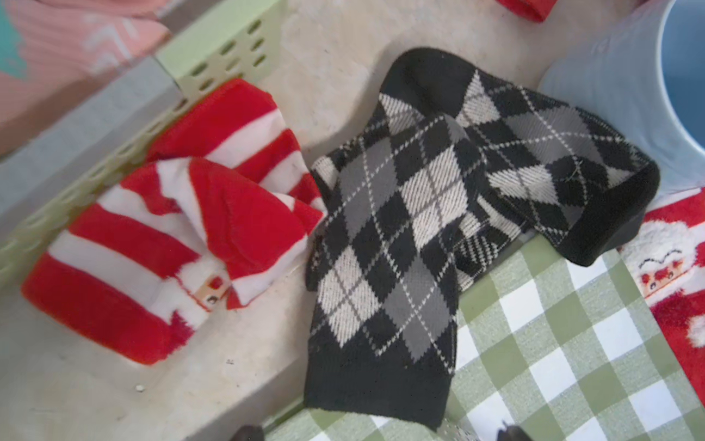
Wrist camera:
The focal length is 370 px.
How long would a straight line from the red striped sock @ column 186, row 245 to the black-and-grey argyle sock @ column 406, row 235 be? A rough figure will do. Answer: 11 cm.
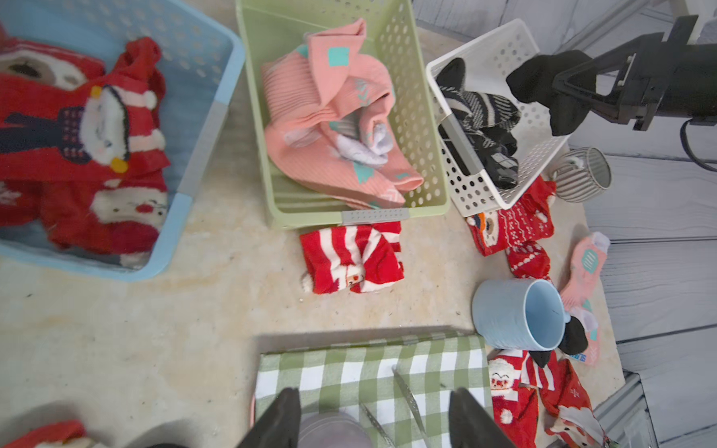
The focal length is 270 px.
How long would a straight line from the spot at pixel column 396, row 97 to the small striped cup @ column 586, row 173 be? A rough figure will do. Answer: 40 cm.
